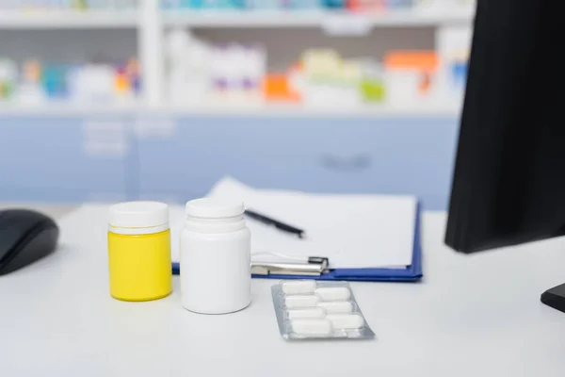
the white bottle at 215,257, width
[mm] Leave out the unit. 54
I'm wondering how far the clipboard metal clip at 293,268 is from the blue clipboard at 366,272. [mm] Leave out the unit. 65
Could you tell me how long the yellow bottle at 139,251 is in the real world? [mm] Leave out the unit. 79
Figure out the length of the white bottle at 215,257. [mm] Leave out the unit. 89
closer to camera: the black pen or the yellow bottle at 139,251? yellow bottle
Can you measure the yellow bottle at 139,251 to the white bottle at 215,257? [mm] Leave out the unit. 69
